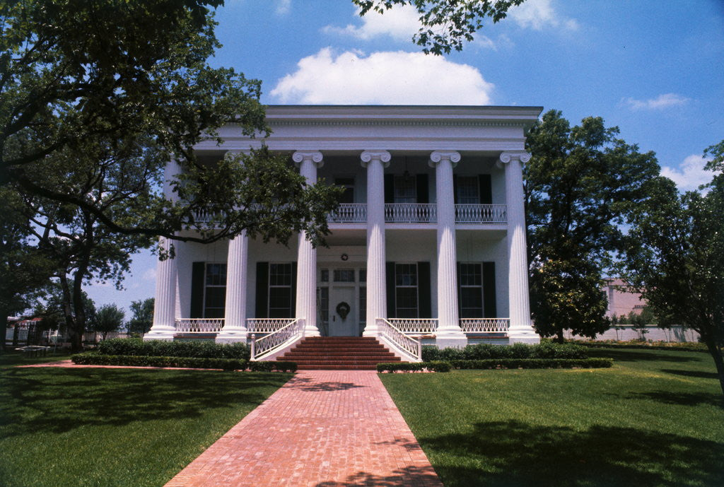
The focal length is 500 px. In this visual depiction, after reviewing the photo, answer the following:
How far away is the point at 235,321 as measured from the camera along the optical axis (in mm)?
18234

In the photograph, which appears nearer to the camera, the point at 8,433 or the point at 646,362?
the point at 8,433

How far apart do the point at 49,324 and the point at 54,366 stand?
18.9 metres

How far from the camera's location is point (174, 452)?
233 inches

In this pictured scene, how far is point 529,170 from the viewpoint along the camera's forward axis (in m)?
24.0

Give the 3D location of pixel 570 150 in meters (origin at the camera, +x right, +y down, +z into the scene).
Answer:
(9.81, -4.36, 23.42)

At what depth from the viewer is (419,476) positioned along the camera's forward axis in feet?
16.6

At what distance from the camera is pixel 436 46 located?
8047mm

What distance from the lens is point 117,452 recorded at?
5824 mm

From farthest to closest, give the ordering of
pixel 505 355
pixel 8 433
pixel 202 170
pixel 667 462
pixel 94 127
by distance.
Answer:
pixel 505 355, pixel 202 170, pixel 94 127, pixel 8 433, pixel 667 462

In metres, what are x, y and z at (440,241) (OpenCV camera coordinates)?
(2.96, -0.08, 18.86)

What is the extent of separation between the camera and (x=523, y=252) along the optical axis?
1870 cm

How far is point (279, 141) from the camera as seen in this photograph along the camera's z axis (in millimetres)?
19438

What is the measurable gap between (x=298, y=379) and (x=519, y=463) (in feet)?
28.3

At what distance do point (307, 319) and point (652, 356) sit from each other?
52.4ft

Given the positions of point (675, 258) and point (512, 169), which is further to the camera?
point (512, 169)

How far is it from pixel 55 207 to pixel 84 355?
9.04 meters

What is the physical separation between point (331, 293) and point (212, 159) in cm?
747

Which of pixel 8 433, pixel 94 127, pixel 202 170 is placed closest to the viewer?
pixel 8 433

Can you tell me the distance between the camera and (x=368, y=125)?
1953 centimetres

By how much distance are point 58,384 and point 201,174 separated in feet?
18.6

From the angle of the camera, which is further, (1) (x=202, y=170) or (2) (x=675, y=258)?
(1) (x=202, y=170)

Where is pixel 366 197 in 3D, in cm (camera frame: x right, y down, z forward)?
(19, -195, 2106)
